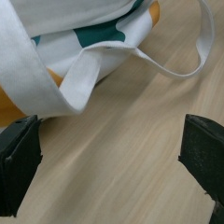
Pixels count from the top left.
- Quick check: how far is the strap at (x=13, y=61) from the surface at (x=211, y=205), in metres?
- About 0.187 metres, straight-line.
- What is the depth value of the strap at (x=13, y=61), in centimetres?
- That's 9.5 centimetres.
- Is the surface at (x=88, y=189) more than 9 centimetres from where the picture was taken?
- Yes
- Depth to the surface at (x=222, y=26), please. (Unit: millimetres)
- Maybe 391 millimetres.
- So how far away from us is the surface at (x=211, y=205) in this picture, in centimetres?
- The camera is 17.7 centimetres from the surface at (x=211, y=205).
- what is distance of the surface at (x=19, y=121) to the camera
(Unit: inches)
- 3.4 inches or so.
